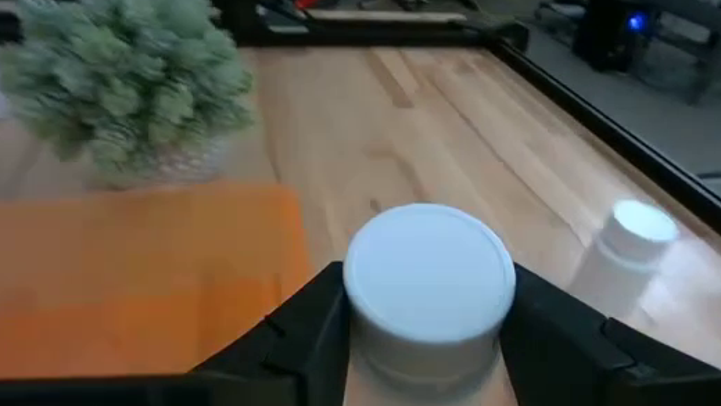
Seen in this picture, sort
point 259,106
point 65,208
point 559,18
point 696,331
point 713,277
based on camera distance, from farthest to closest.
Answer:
1. point 559,18
2. point 259,106
3. point 713,277
4. point 696,331
5. point 65,208

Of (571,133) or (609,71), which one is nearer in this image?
(571,133)

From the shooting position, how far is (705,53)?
3.05 metres

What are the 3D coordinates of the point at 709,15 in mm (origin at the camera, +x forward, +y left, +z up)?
(2820, -2294, 1232)

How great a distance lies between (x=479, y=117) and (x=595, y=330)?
459 mm

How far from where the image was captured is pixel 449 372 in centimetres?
8.9

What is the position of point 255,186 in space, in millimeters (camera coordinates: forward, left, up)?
(254, 57, 9)

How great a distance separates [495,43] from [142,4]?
54.3 centimetres

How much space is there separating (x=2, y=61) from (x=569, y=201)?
41.0 centimetres

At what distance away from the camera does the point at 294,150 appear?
42.0 cm

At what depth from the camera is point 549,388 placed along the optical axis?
2.98 inches

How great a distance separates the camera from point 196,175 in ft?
1.14

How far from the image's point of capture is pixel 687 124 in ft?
8.70

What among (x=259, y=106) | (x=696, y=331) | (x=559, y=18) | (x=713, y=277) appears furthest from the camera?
(x=559, y=18)

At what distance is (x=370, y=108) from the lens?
19.72 inches

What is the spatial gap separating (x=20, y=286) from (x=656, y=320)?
14.93 inches

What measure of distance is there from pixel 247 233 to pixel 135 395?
241mm

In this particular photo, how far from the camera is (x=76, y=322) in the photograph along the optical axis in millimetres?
256

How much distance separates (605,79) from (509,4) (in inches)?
55.90

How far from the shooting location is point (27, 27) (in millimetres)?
272

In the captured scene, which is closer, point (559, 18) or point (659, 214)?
point (659, 214)

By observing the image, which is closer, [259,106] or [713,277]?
[713,277]

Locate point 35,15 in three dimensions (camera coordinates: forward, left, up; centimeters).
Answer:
(27.1, 18.6, 10.7)
